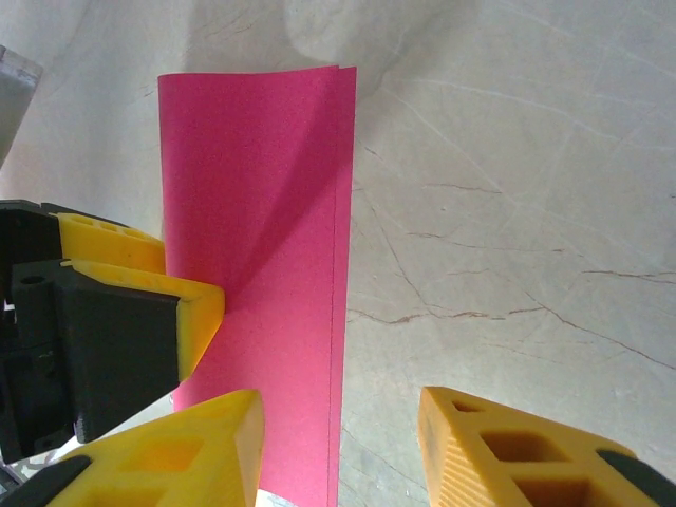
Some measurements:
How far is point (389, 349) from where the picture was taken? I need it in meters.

0.154

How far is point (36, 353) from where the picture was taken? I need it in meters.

0.126

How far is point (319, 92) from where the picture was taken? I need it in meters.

0.156

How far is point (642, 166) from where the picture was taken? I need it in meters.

0.105

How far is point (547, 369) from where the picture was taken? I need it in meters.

0.124

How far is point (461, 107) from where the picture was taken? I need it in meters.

0.128

